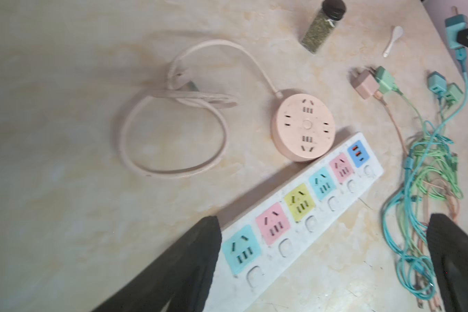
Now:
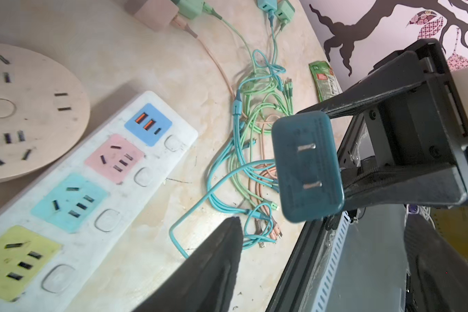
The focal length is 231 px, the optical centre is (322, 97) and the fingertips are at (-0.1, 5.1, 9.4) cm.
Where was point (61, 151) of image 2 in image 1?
[322, 152]
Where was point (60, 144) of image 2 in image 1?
[322, 148]
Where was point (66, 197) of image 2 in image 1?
[320, 178]
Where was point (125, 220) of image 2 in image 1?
[340, 208]
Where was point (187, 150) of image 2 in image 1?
[373, 182]
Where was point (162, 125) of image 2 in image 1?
[364, 156]
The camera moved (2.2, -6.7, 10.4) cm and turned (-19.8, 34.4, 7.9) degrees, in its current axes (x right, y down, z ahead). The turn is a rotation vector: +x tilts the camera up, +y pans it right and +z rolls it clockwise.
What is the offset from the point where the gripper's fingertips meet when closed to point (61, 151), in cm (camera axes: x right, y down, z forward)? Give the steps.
Same point in image 1: (322, 152)
Lens distortion: small
With the camera's turn undone = (322, 152) rotated by (19.8, -34.4, -7.9) degrees = (169, 82)
Shift in x = 169 - 61 = 108 px
Pixels from centre = 169 - 322 = -153 px
Depth = (focal length · move right - pixels from centre · move ahead) / shift = (231 · 2.2 - (-153) · 10.4) / 108 = (508.2 - (-1591.2)) / 108 = 2099.4 / 108 = 19.4 cm
Right of the camera ≈ -21.9 cm
Down from the camera ≈ 4.2 cm
From the fingertips = (right, down, depth) - fingertips = (-21.9, 4.2, 19.4) - (-0.1, 5.1, 9.4) = (-21.8, -0.9, 10.0) cm
Would the fingertips close on that exact spot? no
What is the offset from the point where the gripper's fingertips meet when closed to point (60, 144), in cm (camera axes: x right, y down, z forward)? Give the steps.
Same point in image 1: (322, 148)
Lens distortion: small
With the camera's turn undone = (322, 148) rotated by (19.8, -34.4, -7.9) degrees = (167, 77)
Shift in x = 167 - 60 = 107 px
Pixels from centre = 167 - 322 = -155 px
Depth = (focal length · move right - pixels from centre · move ahead) / shift = (231 · 2.2 - (-155) · 10.4) / 107 = (508.2 - (-1612)) / 107 = 2120.2 / 107 = 19.8 cm
Right of the camera ≈ -22.5 cm
Down from the camera ≈ 3.8 cm
From the fingertips = (right, down, depth) - fingertips = (-22.5, 3.8, 19.8) - (-0.1, 5.1, 9.4) = (-22.4, -1.3, 10.4) cm
Would the fingertips close on that exact spot? no
